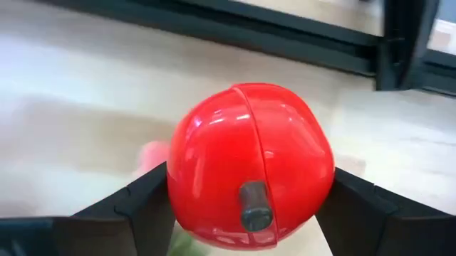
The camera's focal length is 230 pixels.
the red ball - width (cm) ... 5.6
